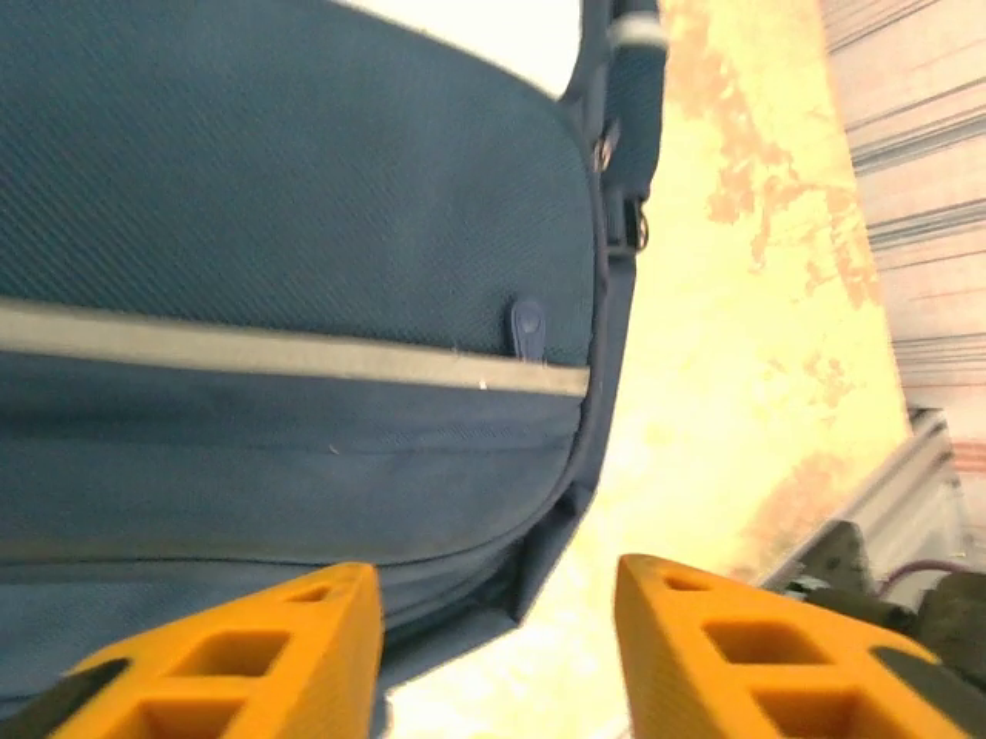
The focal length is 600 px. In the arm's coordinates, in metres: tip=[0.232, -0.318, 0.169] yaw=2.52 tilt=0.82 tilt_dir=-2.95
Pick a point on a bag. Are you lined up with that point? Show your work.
Bag: at (316, 253)
Going straight down, the gripper lands at: (308, 519)
Gap right in the picture ~ -0.004 m
Gap up in the picture ~ 0.071 m
Picture right, in the arm's axes = (cos(yaw), sin(yaw)) = (cos(2.52), sin(2.52)) = (-0.813, 0.582)
Picture up, in the arm's axes = (-sin(yaw), cos(yaw)) = (-0.582, -0.813)
Move = gap right * picture right + gap up * picture up = -0.004 * (-0.813, 0.582) + 0.071 * (-0.582, -0.813) = (-0.038, -0.060) m
Target = tip + move = (0.232, -0.318) + (-0.038, -0.060) = (0.194, -0.378) m
Distance to move = sqrt((-0.038)**2 + (-0.060)**2) = 0.071 m
Lined up (within 0.02 m)? 0.071 >= 0.02, so no
